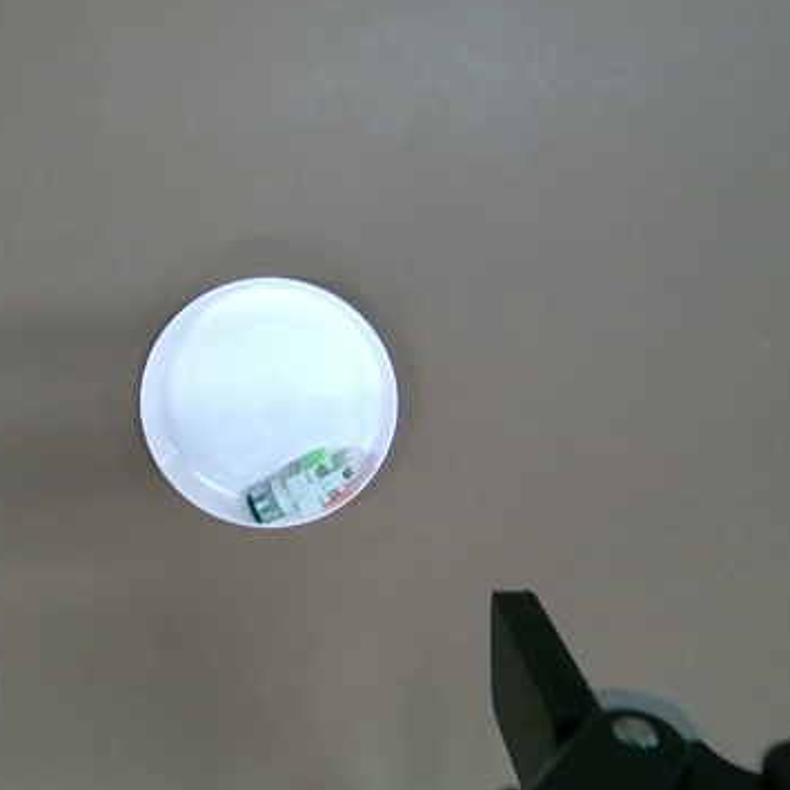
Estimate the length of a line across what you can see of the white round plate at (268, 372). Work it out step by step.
True size ≈ 18.6 cm
Edges: (141, 403), (397, 403)
Size in pixels = 397 - 141 = 256 px
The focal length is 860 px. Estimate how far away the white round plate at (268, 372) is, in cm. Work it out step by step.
Distance from the camera = focal length · true size / size in pixels = 860 · 18.6 / 256 = 62.5 cm
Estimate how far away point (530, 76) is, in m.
0.603
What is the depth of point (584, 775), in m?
0.097
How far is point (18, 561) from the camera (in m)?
0.656
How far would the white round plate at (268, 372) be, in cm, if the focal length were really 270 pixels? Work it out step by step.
Distance from the camera = focal length · true size / size in pixels = 270 · 18.6 / 256 = 19.6 cm
